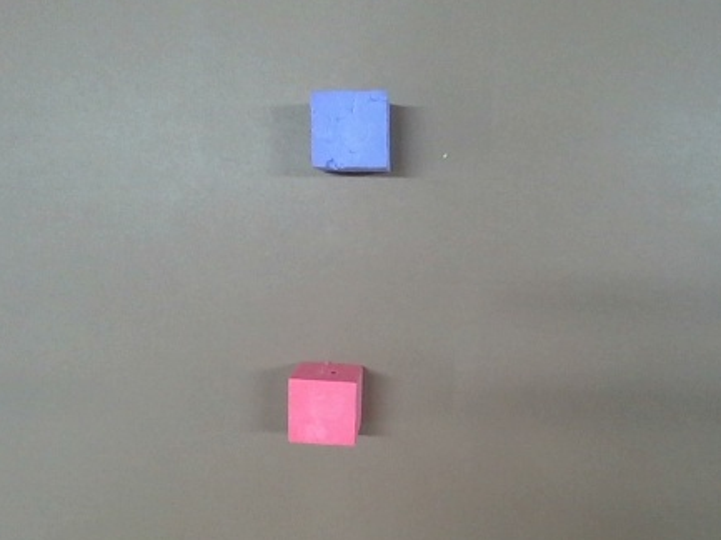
Q1. Let me know whether the red-pink cube at [325, 405] exceeds 4.1 inches in width. Return a boolean.
A1. false

Q2. Depth estimate for the purple cube at [350, 130], please. Answer in inches. Round it. Number only.
A2. 20

Q3. Tell me the distance between the camera and the red-pink cube at [325, 405]. Answer in inches. Round it. Number only.
A3. 22

